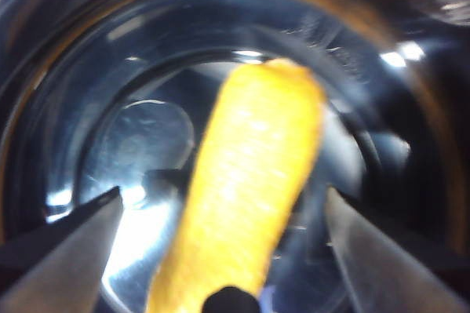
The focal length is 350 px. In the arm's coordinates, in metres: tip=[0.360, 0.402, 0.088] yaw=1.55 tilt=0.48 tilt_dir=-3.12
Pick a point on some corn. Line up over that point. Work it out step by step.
Corn: at (242, 183)
Going straight down, the gripper lands at: (224, 194)
Offset right in the picture ≈ 0.006 m
Offset up in the picture ≈ 0.006 m
Picture right, in the arm's axes = (cos(yaw), sin(yaw)) = (cos(1.55), sin(1.55)) = (0.021, 1.000)
Picture up, in the arm's axes = (-sin(yaw), cos(yaw)) = (-1.000, 0.021)
Move = offset right × picture right + offset up × picture up = 0.006 × (0.021, 1.000) + 0.006 × (-1.000, 0.021) = (-0.006, 0.006) m
Goal = tip + move = (0.360, 0.402) + (-0.006, 0.006) = (0.354, 0.408) m
Length of the move = √((-0.006)² + 0.006²) = 0.008 m
Lined up to begin with (within 0.02 m)? 0.008 < 0.02, so yes
